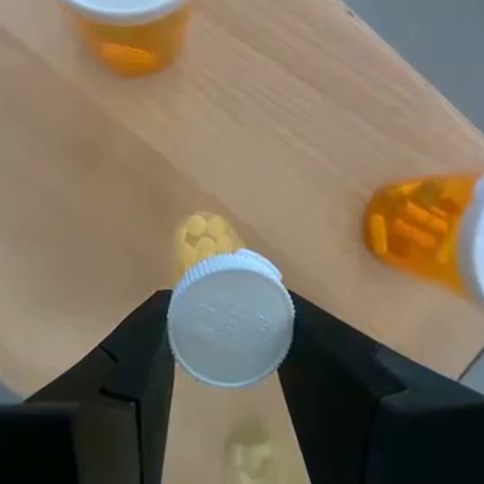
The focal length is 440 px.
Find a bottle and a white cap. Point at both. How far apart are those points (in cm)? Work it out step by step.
Bottle: at (151, 39), depth: about 13.9 cm
White cap: at (231, 307), depth: about 8.9 cm
Offset across the image: about 8.0 cm
Depth offset = 13.9 - 8.9 = 5.0 cm
Distance = sqrt(offset across the image^2 + depth offset^2) = sqrt(8.0^2 + 5.0^2) = 9.4 cm
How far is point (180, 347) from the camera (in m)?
0.090
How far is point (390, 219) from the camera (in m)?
0.167
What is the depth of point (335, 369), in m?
0.072
